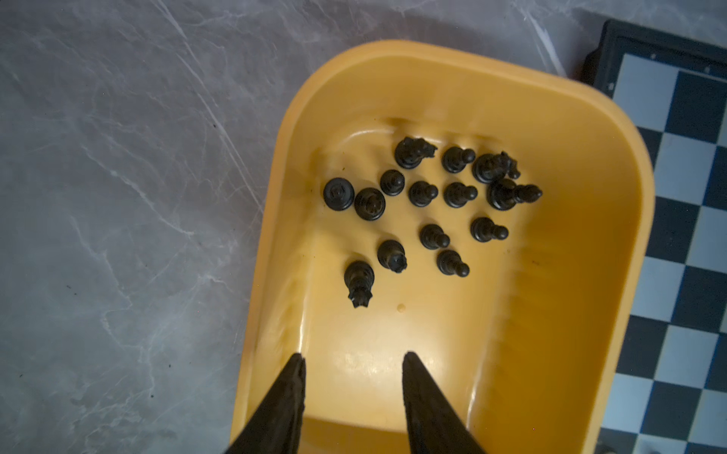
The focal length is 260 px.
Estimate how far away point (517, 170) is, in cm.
16.7
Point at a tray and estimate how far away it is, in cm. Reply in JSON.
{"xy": [551, 314], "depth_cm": 14.9}
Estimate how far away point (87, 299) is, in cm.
16.9
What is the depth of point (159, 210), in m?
0.167
